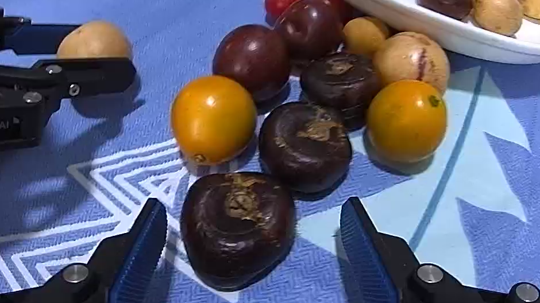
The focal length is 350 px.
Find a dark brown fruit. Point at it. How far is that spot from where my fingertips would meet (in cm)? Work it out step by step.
Where the fingertips would meet: at (258, 211), depth ≈ 12.9 cm
Dark brown fruit: at (237, 229), depth ≈ 11.8 cm
Forward = object depth - fingertip depth = 11.8 - 12.9 = -1.1 cm
Right of the fingertips ≈ -0.7 cm
Down from the fingertips ≈ 0.3 cm
Straight-line distance = √(forward² + right² + down²) = √((-1.1)² + (-0.7)² + 0.3²) = 1.3 cm
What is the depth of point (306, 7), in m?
0.188
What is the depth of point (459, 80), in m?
0.194
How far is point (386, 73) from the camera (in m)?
0.170
